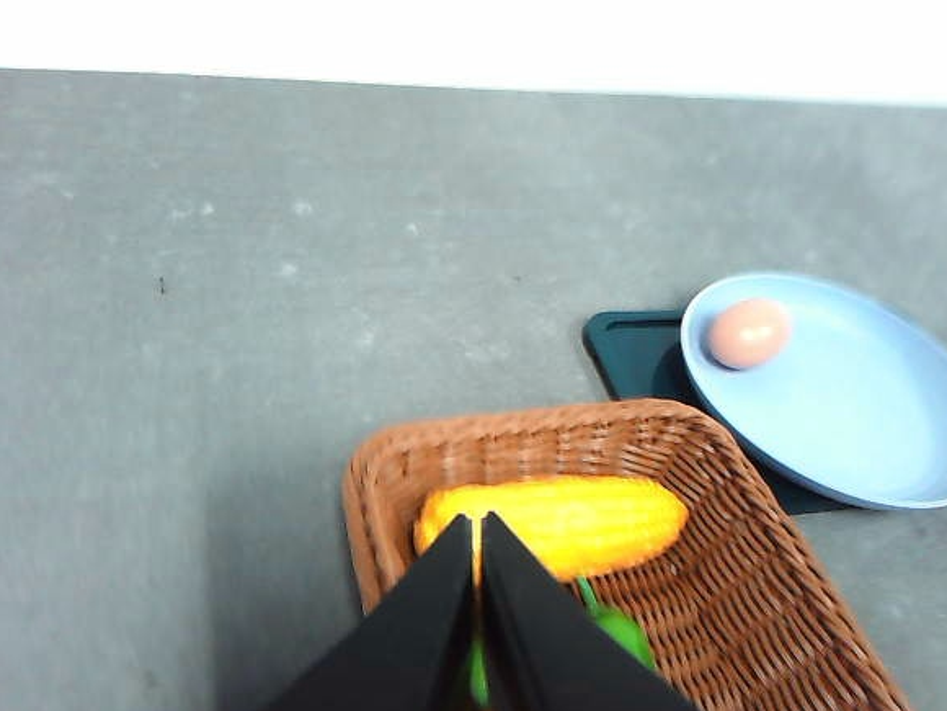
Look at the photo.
[request] camera to the plate seen at [862, 411] distance pls
Use a full sentence.
[reply] The scene depth at the plate seen at [862, 411] is 506 mm.
[request] need width of the egg
Use a full sentence.
[reply] The span of the egg from edge to edge is 56 mm.
